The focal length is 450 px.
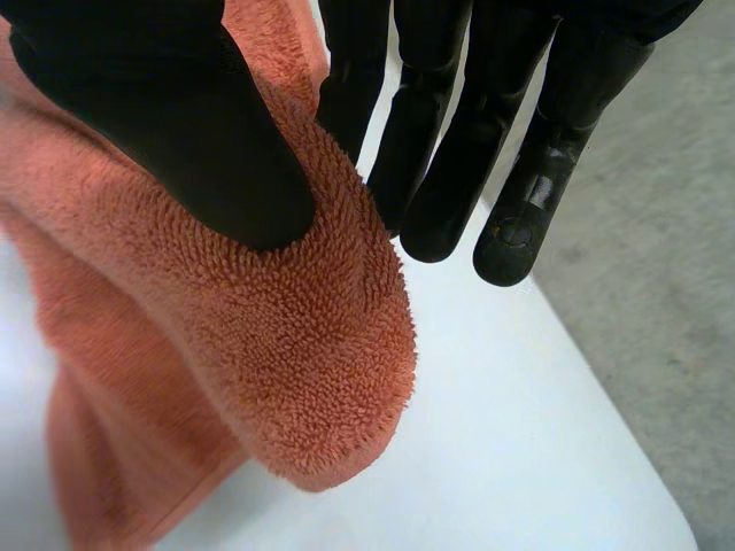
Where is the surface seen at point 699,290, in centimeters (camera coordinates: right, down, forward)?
(45.8, 2.6, 61.0)

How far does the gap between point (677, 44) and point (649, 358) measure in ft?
1.421

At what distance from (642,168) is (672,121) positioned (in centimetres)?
6.8

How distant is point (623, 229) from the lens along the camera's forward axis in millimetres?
657

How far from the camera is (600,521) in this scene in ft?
1.940

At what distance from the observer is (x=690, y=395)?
2.079 ft

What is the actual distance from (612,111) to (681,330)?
1.065 feet

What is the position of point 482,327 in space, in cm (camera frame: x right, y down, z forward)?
(16.1, 7.6, 61.1)

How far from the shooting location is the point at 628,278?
66.2 centimetres

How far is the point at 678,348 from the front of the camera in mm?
635

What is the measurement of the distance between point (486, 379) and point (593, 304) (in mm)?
248

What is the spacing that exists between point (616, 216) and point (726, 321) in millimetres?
197

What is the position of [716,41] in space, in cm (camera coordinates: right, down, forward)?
(44.3, -28.9, 56.4)

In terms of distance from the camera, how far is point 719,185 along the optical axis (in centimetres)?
58.1

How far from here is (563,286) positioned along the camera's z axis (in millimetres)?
723

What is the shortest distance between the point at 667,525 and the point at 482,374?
0.388 m

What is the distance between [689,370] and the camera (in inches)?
24.81

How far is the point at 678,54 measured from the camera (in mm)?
589
